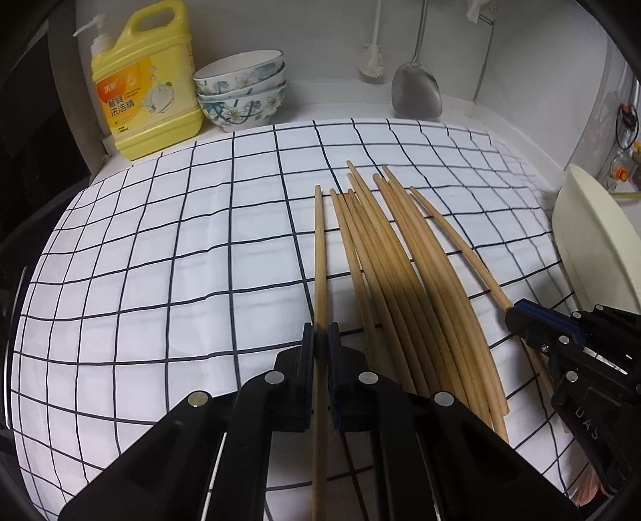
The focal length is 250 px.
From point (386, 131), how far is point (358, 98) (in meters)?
0.157

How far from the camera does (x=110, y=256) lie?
159 mm

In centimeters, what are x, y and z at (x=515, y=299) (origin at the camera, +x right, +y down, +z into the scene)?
(15.6, 2.5, 14.9)

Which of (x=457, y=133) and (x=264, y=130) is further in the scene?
(x=457, y=133)

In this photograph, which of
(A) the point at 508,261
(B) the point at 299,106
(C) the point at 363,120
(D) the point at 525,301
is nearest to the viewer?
(D) the point at 525,301

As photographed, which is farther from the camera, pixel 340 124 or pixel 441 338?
pixel 340 124

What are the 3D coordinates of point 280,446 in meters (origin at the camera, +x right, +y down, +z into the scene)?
(-0.020, 0.089, 0.098)

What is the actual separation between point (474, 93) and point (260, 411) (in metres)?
0.639

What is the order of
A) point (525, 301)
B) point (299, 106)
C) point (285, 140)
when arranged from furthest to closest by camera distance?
point (299, 106)
point (285, 140)
point (525, 301)

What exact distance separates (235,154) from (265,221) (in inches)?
4.19

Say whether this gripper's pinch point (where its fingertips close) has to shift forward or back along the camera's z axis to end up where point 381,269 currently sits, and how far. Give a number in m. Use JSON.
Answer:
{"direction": "forward", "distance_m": 0.026}

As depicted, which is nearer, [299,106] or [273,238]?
[273,238]

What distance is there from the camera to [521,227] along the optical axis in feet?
0.643

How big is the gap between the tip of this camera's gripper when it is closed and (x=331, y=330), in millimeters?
19

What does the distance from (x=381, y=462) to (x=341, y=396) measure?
0.029 meters

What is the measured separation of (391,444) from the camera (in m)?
0.049

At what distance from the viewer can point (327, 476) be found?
89 mm

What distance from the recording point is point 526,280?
16.0 cm

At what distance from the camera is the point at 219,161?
222 mm

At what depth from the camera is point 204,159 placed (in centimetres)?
22.2

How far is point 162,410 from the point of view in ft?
0.330

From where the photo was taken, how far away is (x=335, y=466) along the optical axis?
0.093m

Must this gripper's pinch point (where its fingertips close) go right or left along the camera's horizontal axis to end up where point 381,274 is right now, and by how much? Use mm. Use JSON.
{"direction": "right", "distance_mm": 40}

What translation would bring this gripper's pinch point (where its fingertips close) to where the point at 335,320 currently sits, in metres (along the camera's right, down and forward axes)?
(0.009, -0.004, 0.009)

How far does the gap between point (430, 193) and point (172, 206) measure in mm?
242

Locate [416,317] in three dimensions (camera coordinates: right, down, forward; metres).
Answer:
(0.058, 0.030, 0.138)

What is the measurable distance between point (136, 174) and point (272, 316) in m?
0.241
